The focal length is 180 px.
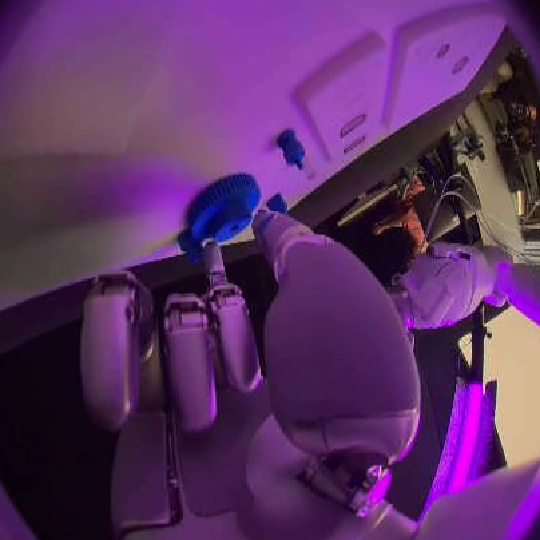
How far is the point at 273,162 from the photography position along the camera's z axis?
133 millimetres

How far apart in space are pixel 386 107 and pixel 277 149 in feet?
0.34

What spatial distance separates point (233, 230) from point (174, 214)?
47mm

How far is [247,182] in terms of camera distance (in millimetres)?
124

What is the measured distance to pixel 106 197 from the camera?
2.54 inches

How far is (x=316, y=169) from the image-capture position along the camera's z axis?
0.18 meters

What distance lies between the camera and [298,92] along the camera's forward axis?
0.256 feet

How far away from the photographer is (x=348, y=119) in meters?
0.11

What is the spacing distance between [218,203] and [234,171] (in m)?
0.02

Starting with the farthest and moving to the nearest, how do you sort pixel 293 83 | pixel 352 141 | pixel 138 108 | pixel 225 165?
pixel 352 141
pixel 225 165
pixel 293 83
pixel 138 108

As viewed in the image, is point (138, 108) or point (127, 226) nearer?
point (138, 108)

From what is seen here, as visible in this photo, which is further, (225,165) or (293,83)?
(225,165)

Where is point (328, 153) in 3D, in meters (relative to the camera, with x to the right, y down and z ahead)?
(0.055, -0.087, 0.151)

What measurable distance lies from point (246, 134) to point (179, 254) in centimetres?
14.6

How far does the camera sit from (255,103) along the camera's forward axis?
73 mm

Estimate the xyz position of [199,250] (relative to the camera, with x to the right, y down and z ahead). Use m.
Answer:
(-0.061, -0.014, 0.150)

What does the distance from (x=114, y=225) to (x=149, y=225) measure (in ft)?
0.09

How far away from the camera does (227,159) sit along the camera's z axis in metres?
0.10

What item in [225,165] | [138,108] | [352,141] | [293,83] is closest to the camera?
[138,108]

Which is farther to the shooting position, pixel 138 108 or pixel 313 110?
pixel 313 110

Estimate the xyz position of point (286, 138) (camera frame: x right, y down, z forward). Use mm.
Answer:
(11, -69, 106)

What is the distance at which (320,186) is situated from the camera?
0.819 ft
